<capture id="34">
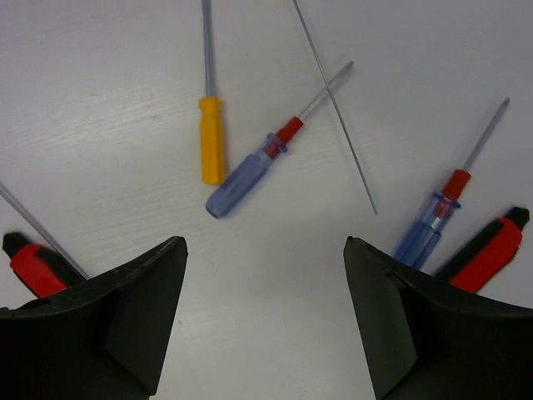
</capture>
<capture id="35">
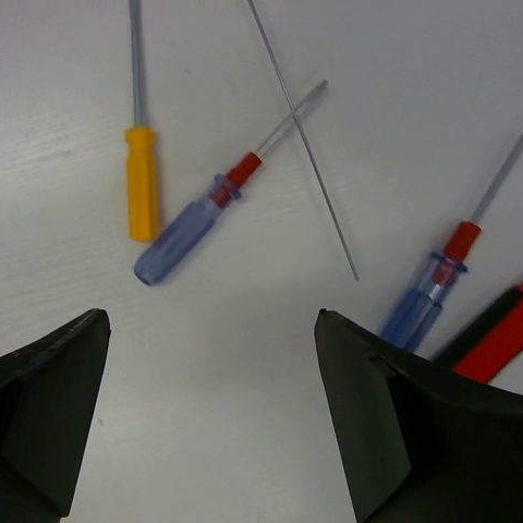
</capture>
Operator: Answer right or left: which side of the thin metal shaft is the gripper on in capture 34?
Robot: Left
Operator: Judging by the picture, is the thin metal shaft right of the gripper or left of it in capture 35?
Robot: Right
